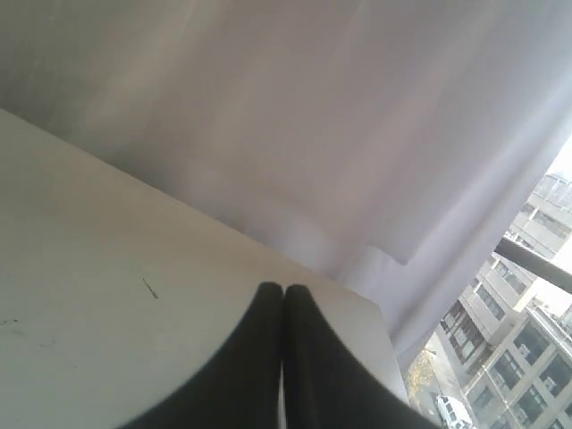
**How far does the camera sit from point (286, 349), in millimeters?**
approx. 95 millimeters

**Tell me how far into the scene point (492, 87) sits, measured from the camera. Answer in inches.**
approx. 27.8 inches

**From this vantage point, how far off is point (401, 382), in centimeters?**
approx. 62.0 centimeters

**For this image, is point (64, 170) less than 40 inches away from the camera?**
yes

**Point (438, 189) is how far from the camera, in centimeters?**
approx. 78.1 centimeters

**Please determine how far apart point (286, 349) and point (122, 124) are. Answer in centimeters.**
approx. 78.2 centimeters

